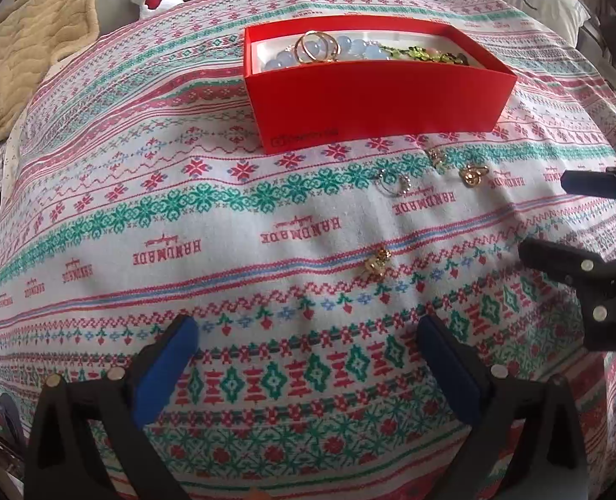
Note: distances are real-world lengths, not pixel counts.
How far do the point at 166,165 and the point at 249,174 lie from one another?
54mm

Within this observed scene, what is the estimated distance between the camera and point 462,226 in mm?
123

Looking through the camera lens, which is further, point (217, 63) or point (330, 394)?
point (217, 63)

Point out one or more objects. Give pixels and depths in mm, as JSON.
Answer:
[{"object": "soft bedspread", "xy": [189, 215], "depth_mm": 121}, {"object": "tiny gold earring", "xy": [376, 262], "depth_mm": 119}]

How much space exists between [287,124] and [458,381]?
145 millimetres

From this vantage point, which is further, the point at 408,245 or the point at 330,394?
the point at 408,245

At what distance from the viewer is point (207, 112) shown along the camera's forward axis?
0.169 meters

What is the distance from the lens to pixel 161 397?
0.068 m

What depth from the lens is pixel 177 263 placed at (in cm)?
11.4

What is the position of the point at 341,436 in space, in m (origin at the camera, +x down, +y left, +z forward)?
(0.071, -0.013, 0.080)

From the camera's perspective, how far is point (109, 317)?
0.348 ft

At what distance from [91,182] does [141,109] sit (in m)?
0.080

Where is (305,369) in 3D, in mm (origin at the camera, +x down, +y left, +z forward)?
(48, 1, 97)

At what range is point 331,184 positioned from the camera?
137 mm

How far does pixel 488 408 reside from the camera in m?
0.049

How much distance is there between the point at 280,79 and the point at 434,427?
17.1 cm

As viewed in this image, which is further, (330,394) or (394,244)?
(394,244)

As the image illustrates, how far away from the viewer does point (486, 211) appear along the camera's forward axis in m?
0.125
